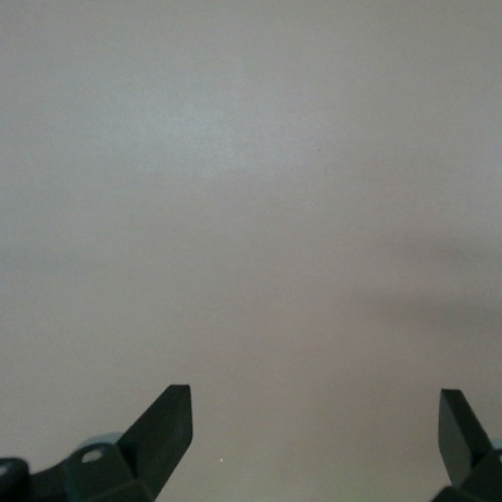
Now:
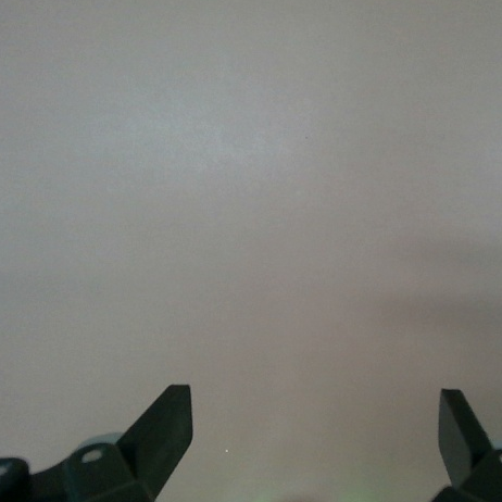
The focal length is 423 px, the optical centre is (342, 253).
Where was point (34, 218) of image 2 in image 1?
[36, 217]
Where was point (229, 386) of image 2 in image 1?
[228, 395]
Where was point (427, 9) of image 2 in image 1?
[449, 26]
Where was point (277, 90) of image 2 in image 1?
[292, 100]
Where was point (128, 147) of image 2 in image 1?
[137, 149]
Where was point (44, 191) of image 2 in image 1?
[47, 190]
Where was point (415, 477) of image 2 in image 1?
[410, 494]
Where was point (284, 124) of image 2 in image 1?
[297, 134]
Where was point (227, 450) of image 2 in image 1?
[222, 459]
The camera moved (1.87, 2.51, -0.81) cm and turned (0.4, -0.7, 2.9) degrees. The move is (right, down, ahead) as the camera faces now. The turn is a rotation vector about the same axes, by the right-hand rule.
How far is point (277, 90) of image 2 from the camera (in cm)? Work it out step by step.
Match in image 1: (292, 100)
Lens distortion: small
Corrected for the turn = (292, 100) rotated by (-0.4, 0.7, -2.9) degrees = (290, 106)
Parallax in y = 106 - 90 = 16 px
Pixels from centre = 106 - 253 = -147 px
Depth = (focal length · move down - pixels from centre · move ahead) / parallax = (423 · 2.51 - (-147) · (-0.81)) / 16 = (1061.73 - 119.07) / 16 = 942.66 / 16 = 58.9 cm
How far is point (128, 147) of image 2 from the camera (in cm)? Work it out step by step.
Match in image 1: (137, 149)
Lens distortion: small
Corrected for the turn = (137, 149) rotated by (-0.4, 0.7, -2.9) degrees = (139, 163)
Parallax in y = 163 - 147 = 16 px
Pixels from centre = 163 - 253 = -90 px
Depth = (focal length · move down - pixels from centre · move ahead) / parallax = (423 · 2.51 - (-90) · (-0.81)) / 16 = (1061.73 - 72.9) / 16 = 988.83 / 16 = 61.8 cm
